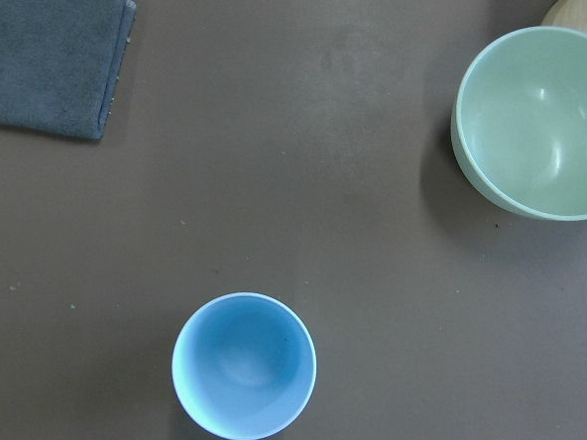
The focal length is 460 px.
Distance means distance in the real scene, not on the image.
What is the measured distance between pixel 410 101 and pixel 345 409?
23.7cm

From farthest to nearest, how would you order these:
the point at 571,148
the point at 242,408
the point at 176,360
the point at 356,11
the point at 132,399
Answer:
the point at 356,11
the point at 571,148
the point at 132,399
the point at 242,408
the point at 176,360

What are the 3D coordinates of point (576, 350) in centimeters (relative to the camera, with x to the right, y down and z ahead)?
(20.5, 9.4, 33.3)

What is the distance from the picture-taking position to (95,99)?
340mm

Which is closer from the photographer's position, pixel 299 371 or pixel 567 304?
pixel 299 371

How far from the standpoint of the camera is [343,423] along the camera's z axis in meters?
0.321

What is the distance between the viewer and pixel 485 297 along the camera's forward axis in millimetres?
338

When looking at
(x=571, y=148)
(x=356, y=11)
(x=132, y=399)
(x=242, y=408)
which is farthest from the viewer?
(x=356, y=11)

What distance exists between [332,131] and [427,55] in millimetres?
101

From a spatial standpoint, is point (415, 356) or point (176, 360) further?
point (415, 356)

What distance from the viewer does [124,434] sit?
0.314m

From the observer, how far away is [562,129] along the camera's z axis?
34.4 centimetres

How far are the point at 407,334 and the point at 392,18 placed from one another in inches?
9.84

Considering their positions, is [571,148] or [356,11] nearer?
[571,148]

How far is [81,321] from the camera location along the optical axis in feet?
1.070

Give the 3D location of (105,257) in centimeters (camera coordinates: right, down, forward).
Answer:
(-13.8, 2.7, 33.4)

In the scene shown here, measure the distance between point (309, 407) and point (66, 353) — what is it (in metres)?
0.176

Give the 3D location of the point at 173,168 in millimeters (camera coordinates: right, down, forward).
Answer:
(-91, -39, 347)

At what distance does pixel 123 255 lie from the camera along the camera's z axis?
33.5 centimetres

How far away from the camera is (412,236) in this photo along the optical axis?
0.344 meters

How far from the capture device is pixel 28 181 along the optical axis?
34.2 centimetres

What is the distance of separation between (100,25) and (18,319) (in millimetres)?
229

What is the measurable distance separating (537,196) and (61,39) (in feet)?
1.241
